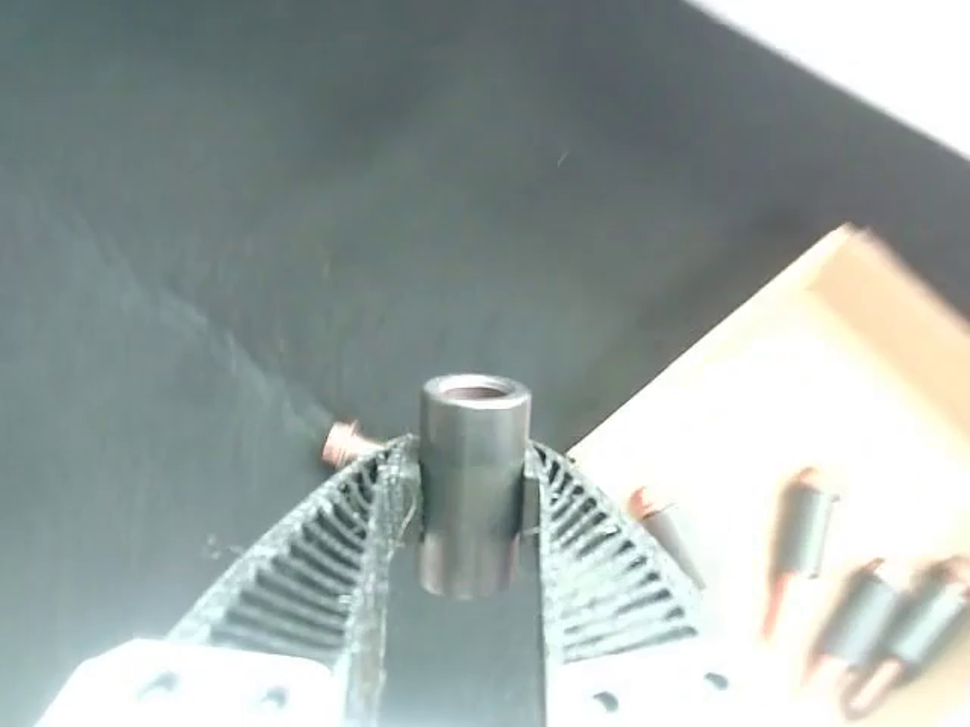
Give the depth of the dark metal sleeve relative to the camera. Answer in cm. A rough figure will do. Depth: 12 centimetres.
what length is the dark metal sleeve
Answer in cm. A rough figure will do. It's 4 centimetres long.
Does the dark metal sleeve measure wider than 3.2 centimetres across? No.
